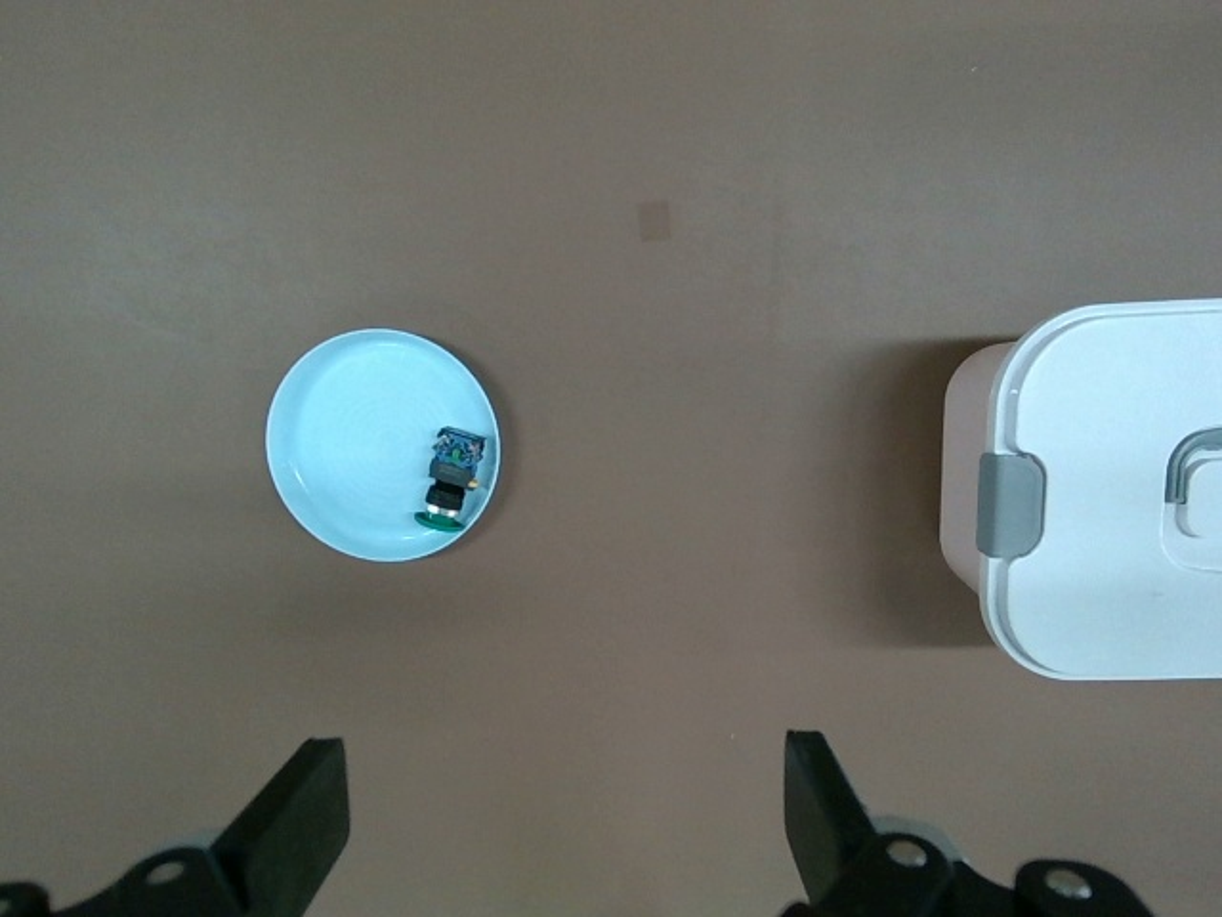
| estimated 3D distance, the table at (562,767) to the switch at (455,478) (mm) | 271 |
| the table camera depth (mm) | 640 |
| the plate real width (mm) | 185 |
